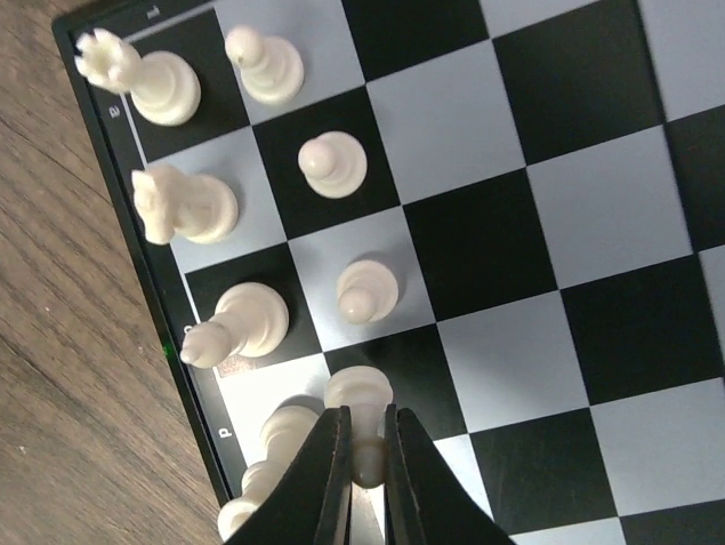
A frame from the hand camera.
[request] is the surface at x=105, y=490 nearer to camera compared to the surface at x=665, y=137
[reply] Nope
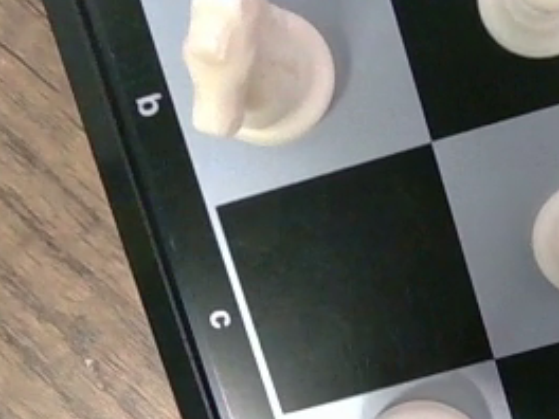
[request] is the surface at x=39, y=278 nearer to camera compared to the surface at x=109, y=47
[reply] Nope
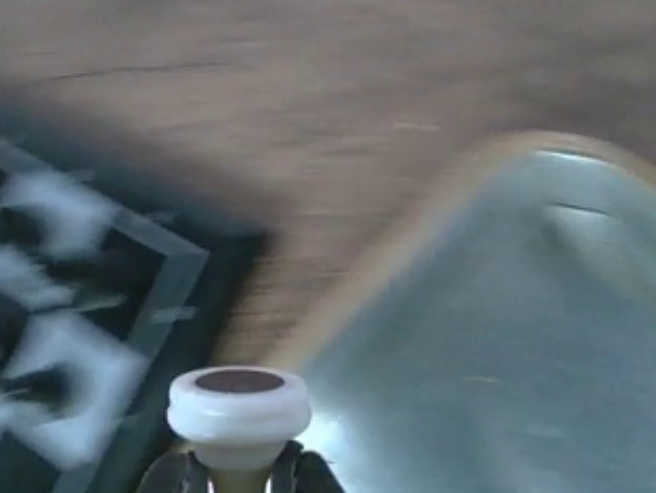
[request] is the surface at x=579, y=305 nearer to camera compared to the surface at x=328, y=91
[reply] Yep
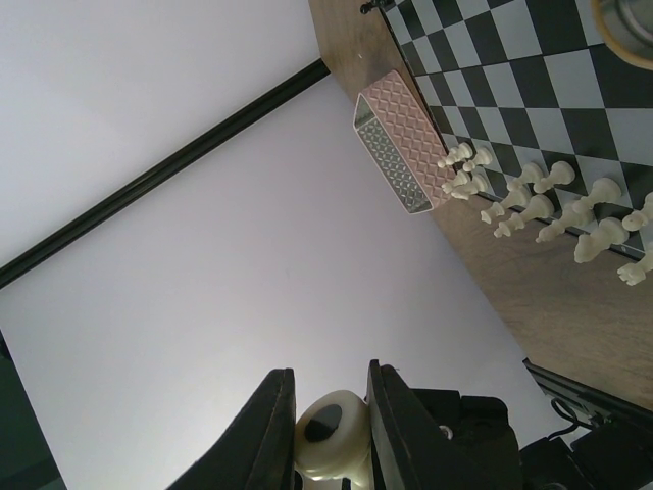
[request] is the surface at x=323, y=435 nearer to camera compared to the surface at x=205, y=343
[reply] Yep
